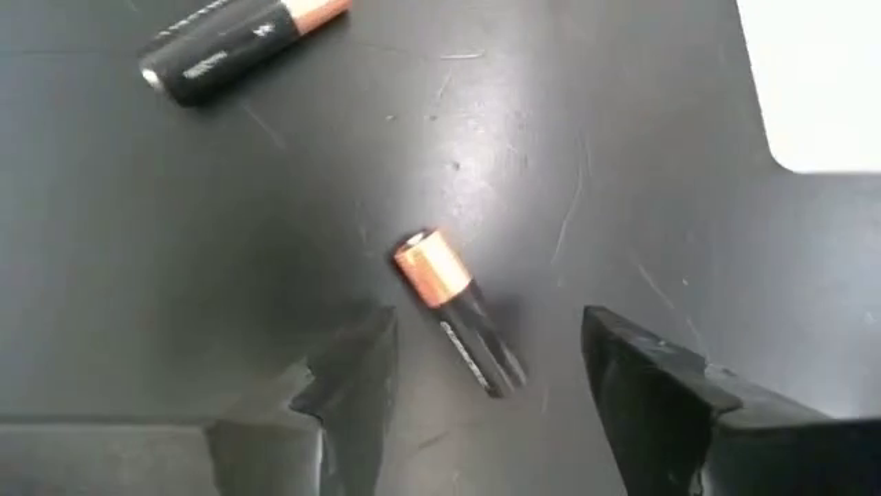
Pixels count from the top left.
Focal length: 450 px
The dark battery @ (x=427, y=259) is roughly 1.4 centimeters across.
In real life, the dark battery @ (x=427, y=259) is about 5.4 centimeters long.
